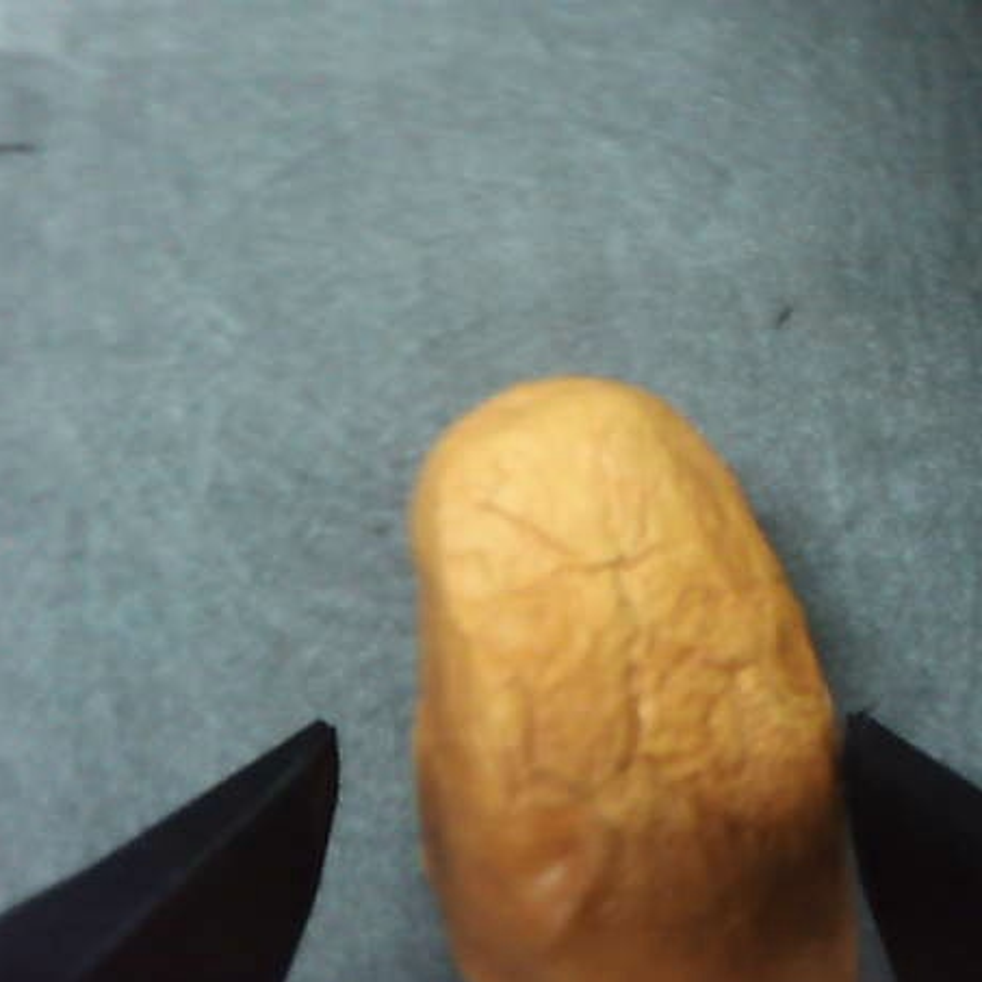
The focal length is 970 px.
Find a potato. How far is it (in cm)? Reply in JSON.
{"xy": [627, 738], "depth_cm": 10.8}
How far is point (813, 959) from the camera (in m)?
0.11
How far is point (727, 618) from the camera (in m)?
0.12
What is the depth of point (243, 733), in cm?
15.7
